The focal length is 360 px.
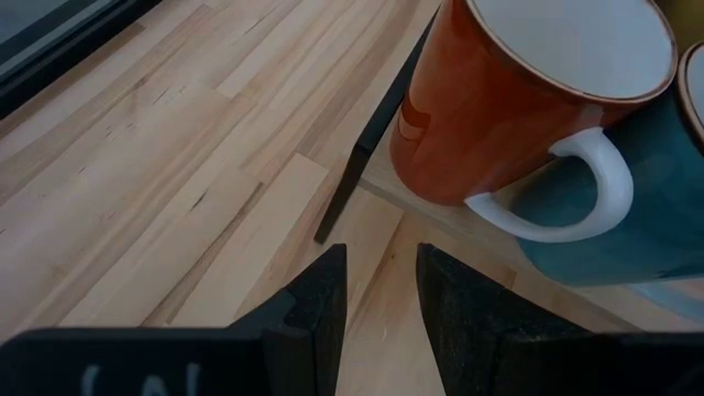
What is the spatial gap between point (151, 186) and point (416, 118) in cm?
27.9

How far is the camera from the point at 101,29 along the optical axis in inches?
14.92

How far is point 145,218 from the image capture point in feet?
1.069

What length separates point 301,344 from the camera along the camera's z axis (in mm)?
53

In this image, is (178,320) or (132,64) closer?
(178,320)

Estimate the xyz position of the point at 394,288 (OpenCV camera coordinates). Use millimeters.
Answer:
(38, 85, 346)

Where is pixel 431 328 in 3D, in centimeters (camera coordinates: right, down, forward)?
(2.0, 3.3, 9.3)

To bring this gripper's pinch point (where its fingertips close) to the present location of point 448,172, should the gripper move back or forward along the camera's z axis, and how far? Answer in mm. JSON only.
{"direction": "forward", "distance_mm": 74}

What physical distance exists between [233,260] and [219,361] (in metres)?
0.311

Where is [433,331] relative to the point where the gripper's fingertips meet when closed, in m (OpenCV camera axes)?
(0.010, 0.015, -0.017)

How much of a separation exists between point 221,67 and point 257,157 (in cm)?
12.4

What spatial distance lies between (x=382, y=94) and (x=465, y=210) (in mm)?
250

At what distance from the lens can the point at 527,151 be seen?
146 millimetres

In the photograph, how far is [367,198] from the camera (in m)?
0.378

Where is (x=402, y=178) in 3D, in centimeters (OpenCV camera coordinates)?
(2.9, -1.4, 22.1)

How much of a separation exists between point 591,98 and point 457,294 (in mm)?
90

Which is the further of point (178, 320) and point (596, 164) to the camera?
point (178, 320)

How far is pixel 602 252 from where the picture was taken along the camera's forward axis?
0.172m

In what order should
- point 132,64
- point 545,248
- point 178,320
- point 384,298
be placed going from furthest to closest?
point 132,64 > point 384,298 > point 178,320 > point 545,248

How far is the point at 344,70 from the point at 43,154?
0.321 metres

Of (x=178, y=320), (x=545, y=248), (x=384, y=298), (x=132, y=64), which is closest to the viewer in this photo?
(x=545, y=248)

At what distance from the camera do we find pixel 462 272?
8.5cm

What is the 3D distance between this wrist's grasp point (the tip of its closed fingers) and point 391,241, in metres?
0.257

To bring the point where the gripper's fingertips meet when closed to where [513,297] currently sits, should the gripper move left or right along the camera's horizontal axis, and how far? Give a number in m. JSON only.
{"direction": "right", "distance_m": 0.022}

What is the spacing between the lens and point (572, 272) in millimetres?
198

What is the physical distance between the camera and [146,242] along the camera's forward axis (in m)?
0.318

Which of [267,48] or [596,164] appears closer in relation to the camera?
[596,164]
